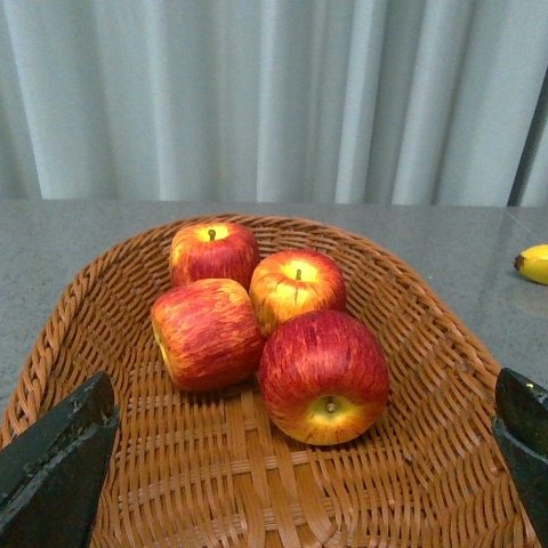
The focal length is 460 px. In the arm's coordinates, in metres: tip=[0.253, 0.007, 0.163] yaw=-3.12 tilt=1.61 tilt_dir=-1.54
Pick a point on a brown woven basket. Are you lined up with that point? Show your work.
Brown woven basket: pixel (203, 474)
Where the gripper would land if lowered straight down: below the image
Error right in the image ≈ -0.033 m
Error up in the image ≈ 0.086 m
Image right, in the arm's axes = (cos(yaw), sin(yaw)) = (cos(-3.12), sin(-3.12)) = (-1.000, -0.022)
Image up, in the arm's axes = (-sin(yaw), cos(yaw)) = (0.022, -1.000)
Move = error right × image right + error up × image up = -0.033 × (-1.000, -0.022) + 0.086 × (0.022, -1.000) = (0.035, -0.085) m
Goal = tip + move = (0.253, 0.007) + (0.035, -0.085) = (0.288, -0.078) m
Distance to move = √(0.035² + (-0.085)²) = 0.092 m
Lined up (within 0.02 m)? 0.092 ≥ 0.02, so no
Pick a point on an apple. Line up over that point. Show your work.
Apple: pixel (322, 370)
Where the gripper would land if lowered straight down: below the image
Error right in the image ≈ 0.025 m
Error up in the image ≈ 0.095 m
Image right, in the arm's axes = (cos(yaw), sin(yaw)) = (cos(-3.12), sin(-3.12)) = (-1.000, -0.022)
Image up, in the arm's axes = (-sin(yaw), cos(yaw)) = (0.022, -1.000)
Move = error right × image right + error up × image up = 0.025 × (-1.000, -0.022) + 0.095 × (0.022, -1.000) = (-0.023, -0.096) m
Goal = tip + move = (0.253, 0.007) + (-0.023, -0.096) = (0.230, -0.089) m
Distance to move = √((-0.023)² + (-0.096)²) = 0.099 m
Lined up before moving (within 0.02 m)? 0.099 ≥ 0.02, so no
